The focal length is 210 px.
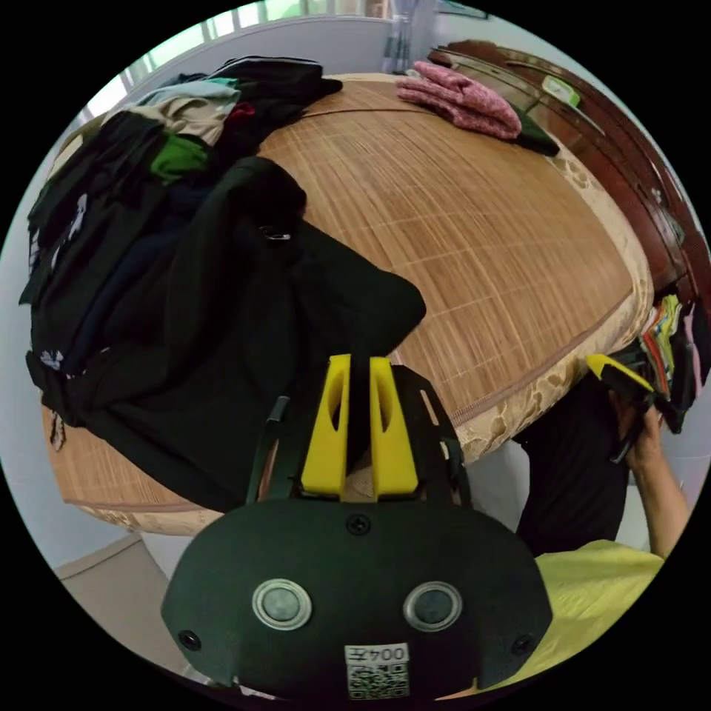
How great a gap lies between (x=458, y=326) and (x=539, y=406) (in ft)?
0.528

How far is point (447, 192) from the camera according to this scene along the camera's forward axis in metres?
0.244

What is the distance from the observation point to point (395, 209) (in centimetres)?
23.2

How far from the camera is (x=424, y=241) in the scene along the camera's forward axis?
0.732 feet

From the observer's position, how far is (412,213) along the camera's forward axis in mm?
232

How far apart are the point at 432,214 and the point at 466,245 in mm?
64

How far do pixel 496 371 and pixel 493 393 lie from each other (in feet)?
0.081

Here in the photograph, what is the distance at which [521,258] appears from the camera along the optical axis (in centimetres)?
22.8

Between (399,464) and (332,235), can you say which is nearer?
(399,464)

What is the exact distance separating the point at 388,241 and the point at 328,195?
12.0cm

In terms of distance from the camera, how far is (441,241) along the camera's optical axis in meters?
0.225

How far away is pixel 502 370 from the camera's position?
197 mm

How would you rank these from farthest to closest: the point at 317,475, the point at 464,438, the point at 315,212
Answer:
the point at 315,212 > the point at 464,438 > the point at 317,475

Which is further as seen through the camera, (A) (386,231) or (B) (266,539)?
(A) (386,231)

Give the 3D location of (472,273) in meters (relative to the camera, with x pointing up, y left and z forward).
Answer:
(0.107, -0.139, 0.218)

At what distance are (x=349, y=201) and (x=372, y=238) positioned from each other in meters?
0.077

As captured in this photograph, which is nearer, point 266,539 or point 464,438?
point 266,539

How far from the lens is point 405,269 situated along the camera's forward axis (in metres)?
0.215

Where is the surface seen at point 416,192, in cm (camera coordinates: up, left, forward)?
(25.0, -8.7, 24.0)

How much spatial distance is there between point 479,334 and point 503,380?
5.8cm

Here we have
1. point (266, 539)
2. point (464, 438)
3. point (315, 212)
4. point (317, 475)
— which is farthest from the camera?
point (315, 212)

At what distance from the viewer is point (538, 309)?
8.41 inches

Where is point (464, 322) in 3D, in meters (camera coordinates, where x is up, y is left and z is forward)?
(0.043, -0.116, 0.205)
